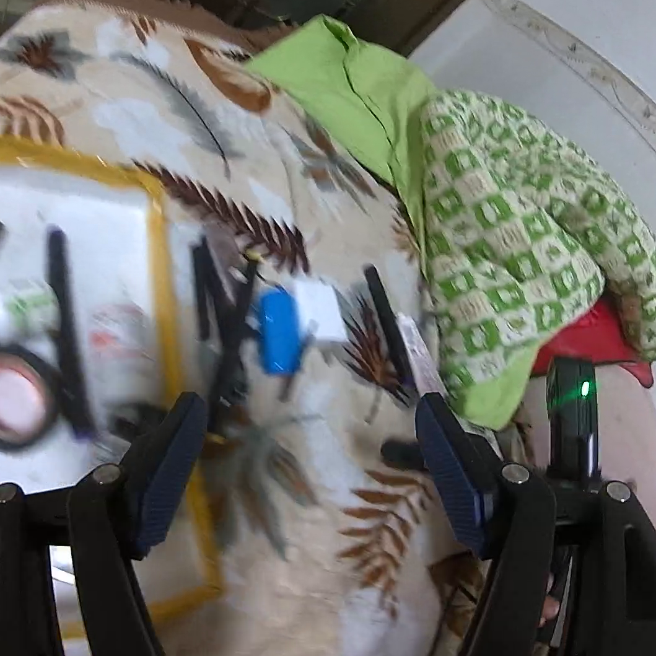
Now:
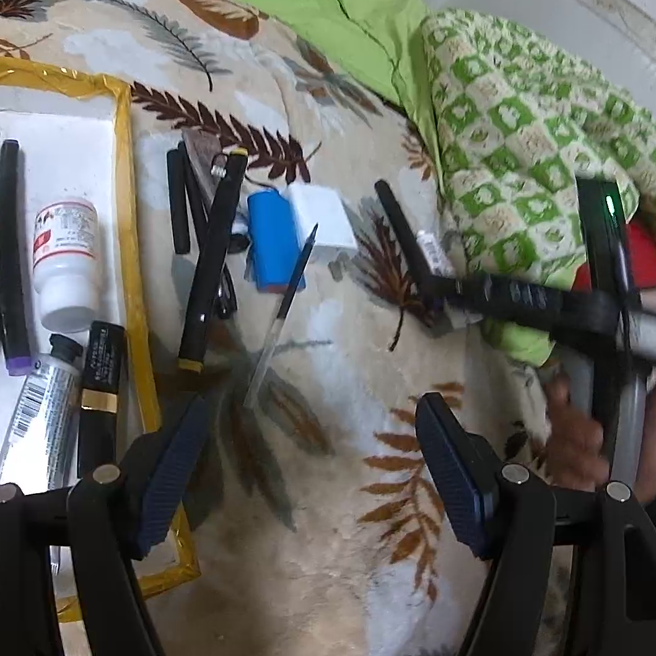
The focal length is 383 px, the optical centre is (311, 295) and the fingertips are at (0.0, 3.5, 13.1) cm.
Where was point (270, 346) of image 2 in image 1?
[274, 421]
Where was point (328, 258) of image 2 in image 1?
[322, 346]
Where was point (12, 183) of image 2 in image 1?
[63, 274]
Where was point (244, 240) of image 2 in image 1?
[257, 333]
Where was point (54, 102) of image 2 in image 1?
[91, 188]
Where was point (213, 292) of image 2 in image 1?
[231, 378]
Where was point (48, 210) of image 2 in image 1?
[103, 310]
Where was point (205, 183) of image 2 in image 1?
[225, 280]
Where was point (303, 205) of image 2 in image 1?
[305, 302]
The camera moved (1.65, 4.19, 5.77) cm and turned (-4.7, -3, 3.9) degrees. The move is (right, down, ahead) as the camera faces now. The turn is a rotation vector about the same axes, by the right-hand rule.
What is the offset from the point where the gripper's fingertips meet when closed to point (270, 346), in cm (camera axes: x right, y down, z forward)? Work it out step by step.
Match in image 1: (274, 421)
Lens distortion: too large to triangulate
Estimated depth ≈ 22.5 cm
Right of the camera = (x - centre x) · depth / focal length = (270 - 311) · 22.5 / 383 = -2.4 cm
Down from the camera = (y - centre y) · depth / focal length = (346 - 295) · 22.5 / 383 = 3.0 cm
Offset = (right, down, depth) - fingertips = (-2.4, 3.0, 22.5) - (0.0, 3.5, 13.1) = (-2.4, -0.5, 9.4) cm
Would the fingertips close on that exact spot? no
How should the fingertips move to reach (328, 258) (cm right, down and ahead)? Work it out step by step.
Match in image 1: (322, 346)
Lens distortion: small
Without the rotation = (322, 346) rotated by (4.7, 3, -3.9) degrees = (344, 313)
Shift in y = 313 - 258 = 55 px
Pixels from centre = 313 - 295 = 18 px
Depth = (focal length · move down - pixels from centre · move ahead) / shift = (383 · 4.19 - 18 · 5.77) / 55 = (1604.77 - 103.86) / 55 = 1500.91 / 55 = 27.3 cm
Right of the camera = (x - centre x) · depth / focal length = (328 - 311) · 27.3 / 383 = 1.2 cm
Down from the camera = (y - centre y) · depth / focal length = (258 - 295) · 27.3 / 383 = -2.6 cm
Offset = (right, down, depth) - fingertips = (1.2, -2.6, 27.3) - (0.0, 3.5, 13.1) = (1.2, -6.1, 14.2) cm
Would the fingertips close on that exact spot? no
